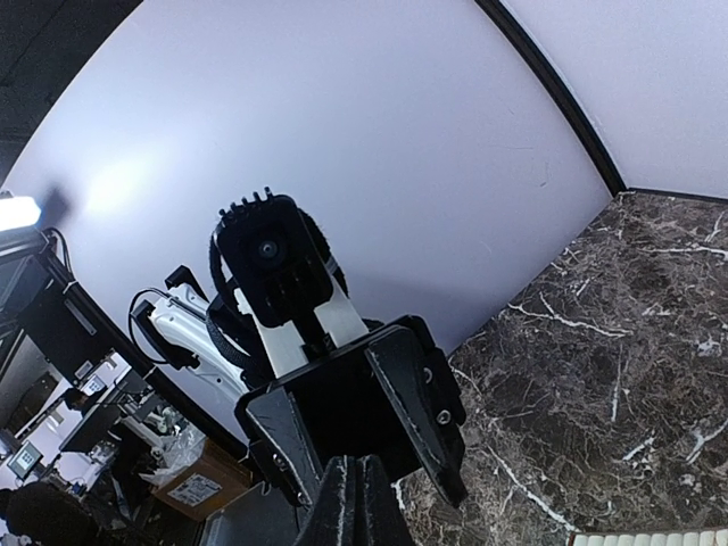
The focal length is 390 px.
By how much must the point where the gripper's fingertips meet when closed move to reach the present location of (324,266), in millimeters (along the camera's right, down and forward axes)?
(-13, -55, 74)

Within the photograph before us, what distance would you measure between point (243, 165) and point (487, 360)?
54.0 cm

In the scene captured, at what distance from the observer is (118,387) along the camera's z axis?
2.733 ft

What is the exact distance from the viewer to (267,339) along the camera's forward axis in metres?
0.18

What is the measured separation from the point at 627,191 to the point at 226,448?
3.335ft

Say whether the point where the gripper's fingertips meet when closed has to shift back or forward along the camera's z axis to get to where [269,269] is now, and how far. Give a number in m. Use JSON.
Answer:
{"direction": "forward", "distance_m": 0.065}

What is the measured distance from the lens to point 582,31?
0.48 meters

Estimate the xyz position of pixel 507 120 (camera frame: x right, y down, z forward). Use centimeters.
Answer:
(29.8, -29.7, 67.4)

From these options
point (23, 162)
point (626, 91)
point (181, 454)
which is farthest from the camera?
point (181, 454)

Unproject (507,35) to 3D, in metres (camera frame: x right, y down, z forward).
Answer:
(0.304, -0.468, 0.628)

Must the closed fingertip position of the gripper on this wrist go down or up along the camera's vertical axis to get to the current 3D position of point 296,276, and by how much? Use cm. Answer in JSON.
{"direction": "up", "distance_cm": 5.1}

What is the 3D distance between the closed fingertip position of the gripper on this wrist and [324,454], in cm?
7.8

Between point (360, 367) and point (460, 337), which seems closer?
point (360, 367)

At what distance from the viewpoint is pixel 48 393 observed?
3.52 metres

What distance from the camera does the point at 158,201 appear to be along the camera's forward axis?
65.7 cm

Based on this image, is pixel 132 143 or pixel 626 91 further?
pixel 132 143

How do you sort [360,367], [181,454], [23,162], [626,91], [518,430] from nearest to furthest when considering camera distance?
[360,367], [518,430], [626,91], [23,162], [181,454]

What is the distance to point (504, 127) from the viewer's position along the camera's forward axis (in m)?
0.68

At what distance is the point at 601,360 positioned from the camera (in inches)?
16.95

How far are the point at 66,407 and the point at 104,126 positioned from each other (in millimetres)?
3715

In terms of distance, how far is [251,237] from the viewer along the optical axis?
153 mm

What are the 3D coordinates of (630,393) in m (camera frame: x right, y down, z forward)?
(0.320, 0.137, 0.358)

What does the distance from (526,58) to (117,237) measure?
0.88 m

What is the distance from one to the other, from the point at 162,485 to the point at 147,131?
79.0cm

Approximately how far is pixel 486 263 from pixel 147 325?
23.65 inches

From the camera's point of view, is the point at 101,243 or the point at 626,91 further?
the point at 101,243

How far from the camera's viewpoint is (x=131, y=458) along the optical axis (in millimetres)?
2754
